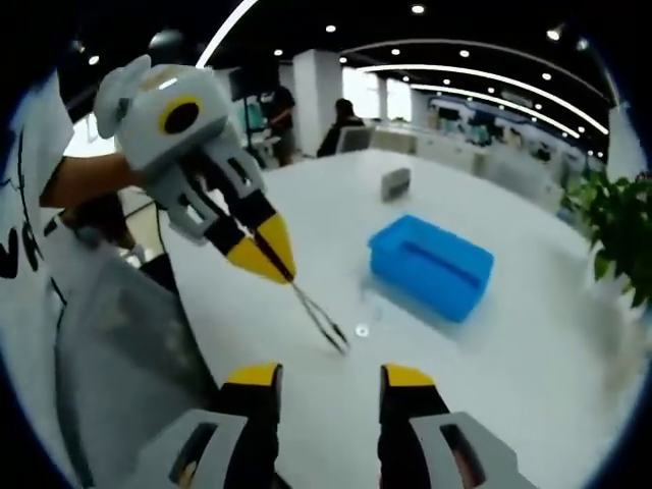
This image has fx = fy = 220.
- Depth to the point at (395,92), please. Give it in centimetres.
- 429.6 centimetres
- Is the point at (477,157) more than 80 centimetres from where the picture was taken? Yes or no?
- yes
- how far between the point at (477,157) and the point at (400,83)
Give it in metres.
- 4.184 metres
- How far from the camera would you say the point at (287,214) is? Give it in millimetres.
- 482 millimetres
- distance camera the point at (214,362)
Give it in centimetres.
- 20.8 centimetres
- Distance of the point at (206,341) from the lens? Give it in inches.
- 9.0 inches
